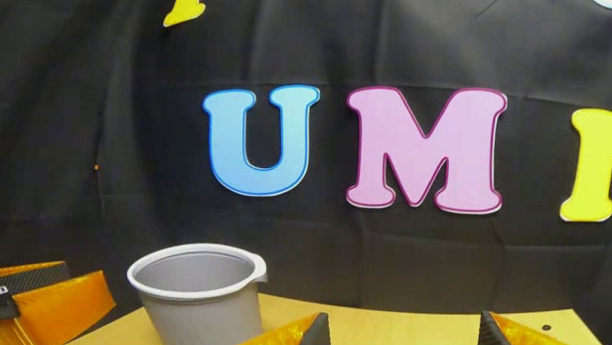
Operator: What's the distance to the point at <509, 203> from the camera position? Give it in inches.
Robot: The point at <509, 203> sits about 21.6 inches away.
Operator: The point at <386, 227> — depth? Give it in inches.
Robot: About 25.6 inches from the camera.
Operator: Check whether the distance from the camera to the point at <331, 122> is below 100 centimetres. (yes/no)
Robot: yes
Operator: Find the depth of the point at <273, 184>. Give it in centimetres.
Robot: Roughly 73.3 centimetres from the viewpoint.
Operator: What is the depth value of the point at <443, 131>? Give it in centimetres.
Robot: It's about 58.0 centimetres away.
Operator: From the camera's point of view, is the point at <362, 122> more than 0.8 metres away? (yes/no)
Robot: no
